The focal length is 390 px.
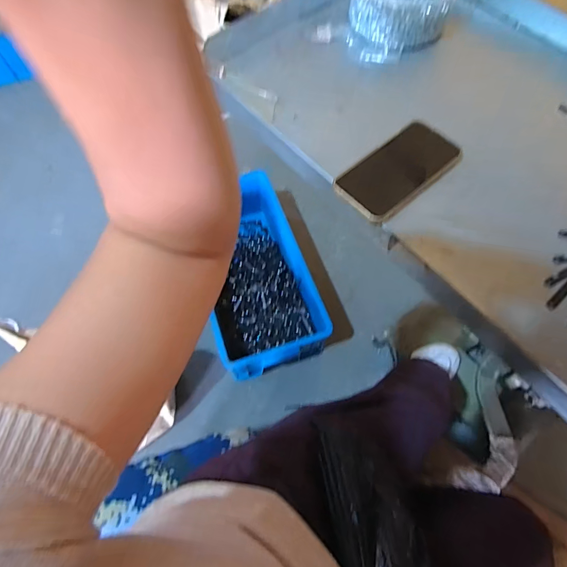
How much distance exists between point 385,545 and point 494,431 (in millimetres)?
629

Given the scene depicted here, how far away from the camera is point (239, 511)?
0.418 m

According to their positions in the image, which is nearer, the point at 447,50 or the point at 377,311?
the point at 447,50

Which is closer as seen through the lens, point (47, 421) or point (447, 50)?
point (47, 421)

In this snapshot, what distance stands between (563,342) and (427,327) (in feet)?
2.648

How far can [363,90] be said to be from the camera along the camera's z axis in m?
0.510

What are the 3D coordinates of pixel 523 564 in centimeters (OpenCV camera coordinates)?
(29.1, 34.2, 48.4)

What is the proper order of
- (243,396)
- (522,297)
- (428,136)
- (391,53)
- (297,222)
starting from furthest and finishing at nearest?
(297,222) > (243,396) > (391,53) > (428,136) > (522,297)

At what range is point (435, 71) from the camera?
526 mm

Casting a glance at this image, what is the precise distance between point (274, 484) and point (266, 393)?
667mm

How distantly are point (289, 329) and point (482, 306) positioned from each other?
0.768 metres

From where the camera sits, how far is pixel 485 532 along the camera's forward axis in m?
0.486

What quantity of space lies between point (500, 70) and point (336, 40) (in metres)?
0.223

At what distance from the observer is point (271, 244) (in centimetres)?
130.6

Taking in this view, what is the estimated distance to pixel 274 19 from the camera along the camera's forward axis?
565mm

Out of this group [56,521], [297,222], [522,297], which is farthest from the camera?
[297,222]

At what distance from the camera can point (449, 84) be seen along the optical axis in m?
0.517

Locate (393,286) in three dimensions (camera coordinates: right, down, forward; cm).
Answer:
(34.1, 1.0, 122.5)

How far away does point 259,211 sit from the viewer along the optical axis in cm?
140.3

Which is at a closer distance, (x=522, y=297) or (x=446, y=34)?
(x=522, y=297)

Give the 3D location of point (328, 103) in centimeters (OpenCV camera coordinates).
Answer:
(5.8, -23.2, 50.2)

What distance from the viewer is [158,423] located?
1028 millimetres

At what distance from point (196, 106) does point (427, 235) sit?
0.336 metres
